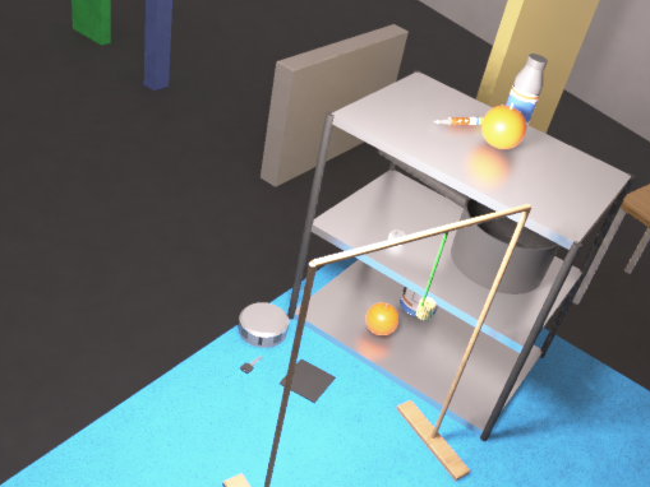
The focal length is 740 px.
Work out whether the pot located at (488,251) or the spot at pixel (279,288) is the more distant one.
the spot at pixel (279,288)
Work out whether the spot at pixel (35,293) or the can located at (263,325) is the more distant one.
the spot at pixel (35,293)
Work out whether the spot at pixel (645,358) or the bottle located at (528,86) is the more distant one.
the spot at pixel (645,358)
Work out whether the spot at pixel (235,290) or the spot at pixel (468,338) is the more distant one.
the spot at pixel (235,290)
What's the camera's distance to the tile located at (309,380)?
roughly 124 cm
Measure the can located at (263,325) to the tile located at (309,380), straight line.
roughly 12 cm
From this vantage point, how far off is the spot at pixel (558,195)?
roughly 104 cm
